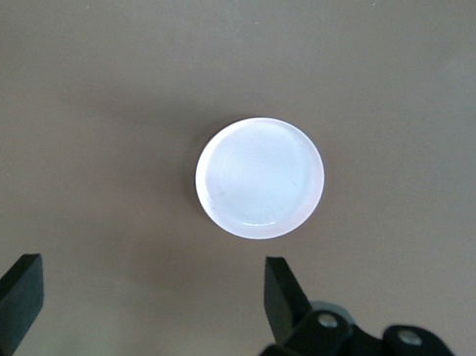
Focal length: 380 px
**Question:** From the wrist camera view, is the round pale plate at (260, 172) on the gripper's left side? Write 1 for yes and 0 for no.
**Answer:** 0

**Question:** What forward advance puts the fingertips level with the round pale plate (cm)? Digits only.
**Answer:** 39.4

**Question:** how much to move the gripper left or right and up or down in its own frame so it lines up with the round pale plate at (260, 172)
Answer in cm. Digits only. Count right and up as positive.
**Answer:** 12.9, -5.3

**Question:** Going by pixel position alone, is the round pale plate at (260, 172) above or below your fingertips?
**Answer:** above

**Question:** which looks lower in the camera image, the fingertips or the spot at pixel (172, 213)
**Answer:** the fingertips

